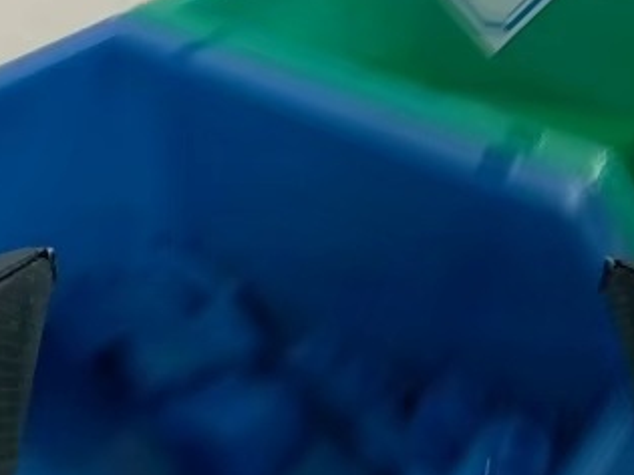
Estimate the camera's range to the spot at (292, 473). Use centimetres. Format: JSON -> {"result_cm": 18}
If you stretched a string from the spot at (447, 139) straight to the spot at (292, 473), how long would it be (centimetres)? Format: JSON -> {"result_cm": 8}
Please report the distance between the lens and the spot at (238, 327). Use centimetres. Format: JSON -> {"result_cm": 21}
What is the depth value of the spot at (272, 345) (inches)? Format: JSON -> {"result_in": 8}
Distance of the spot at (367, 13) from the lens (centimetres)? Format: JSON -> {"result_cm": 27}
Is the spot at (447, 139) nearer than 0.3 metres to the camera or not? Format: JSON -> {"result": true}
